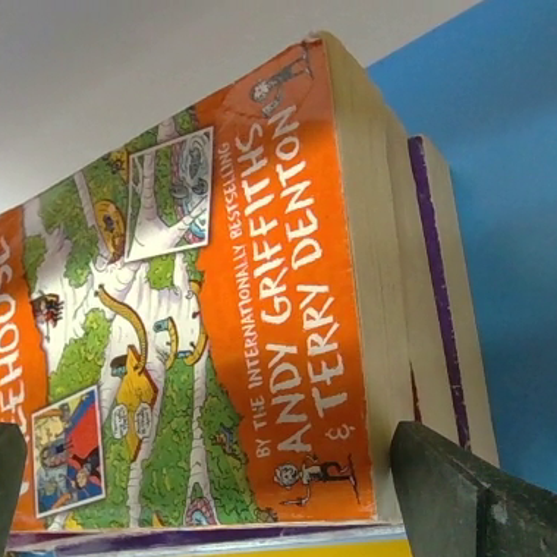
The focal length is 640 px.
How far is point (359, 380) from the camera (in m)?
0.15
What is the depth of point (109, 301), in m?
0.21
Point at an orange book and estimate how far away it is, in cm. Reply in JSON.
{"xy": [178, 296], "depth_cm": 19.2}
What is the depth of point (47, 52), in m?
0.39
